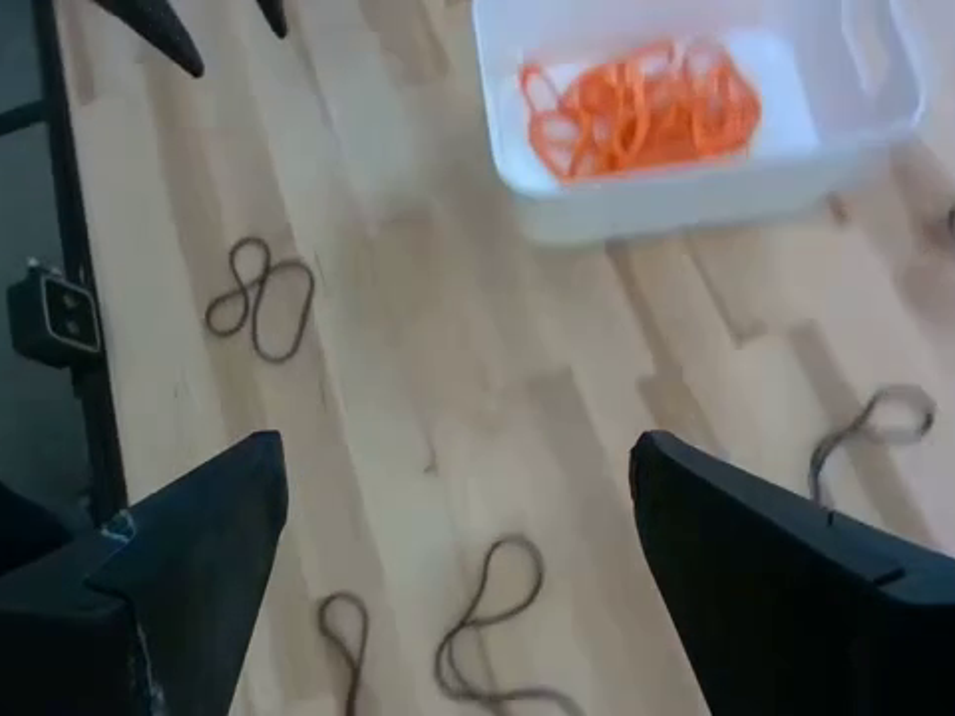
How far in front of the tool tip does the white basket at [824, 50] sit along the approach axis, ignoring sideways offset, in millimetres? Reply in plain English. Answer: Ignoring sideways offset, the white basket at [824, 50] is ahead of the fingertips along the gripper's pointing direction by 298 mm.
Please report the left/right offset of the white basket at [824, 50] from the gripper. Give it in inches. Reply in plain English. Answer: To be in line with the white basket at [824, 50], the fingertips should slide 8.7 in to the right.
